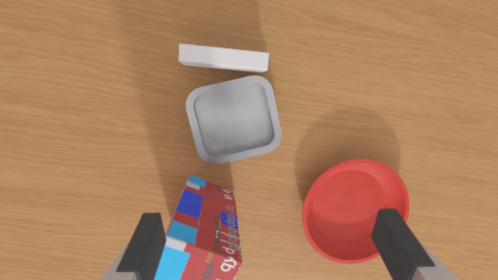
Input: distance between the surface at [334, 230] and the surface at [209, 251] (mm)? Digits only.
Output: 191
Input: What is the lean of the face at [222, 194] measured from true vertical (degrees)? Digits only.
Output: 0
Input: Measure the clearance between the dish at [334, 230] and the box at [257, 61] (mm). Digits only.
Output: 120
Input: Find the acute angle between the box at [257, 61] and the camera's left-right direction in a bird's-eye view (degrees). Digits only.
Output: 5
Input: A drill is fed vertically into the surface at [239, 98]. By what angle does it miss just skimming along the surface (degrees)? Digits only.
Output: 90
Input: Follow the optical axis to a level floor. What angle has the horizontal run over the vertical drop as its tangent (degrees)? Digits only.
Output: 12
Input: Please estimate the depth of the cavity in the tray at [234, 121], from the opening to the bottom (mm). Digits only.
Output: 14
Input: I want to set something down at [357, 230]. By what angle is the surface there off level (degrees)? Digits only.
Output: 0
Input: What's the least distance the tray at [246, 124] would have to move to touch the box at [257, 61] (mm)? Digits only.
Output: 5
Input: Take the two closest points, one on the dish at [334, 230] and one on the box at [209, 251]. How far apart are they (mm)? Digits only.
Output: 72
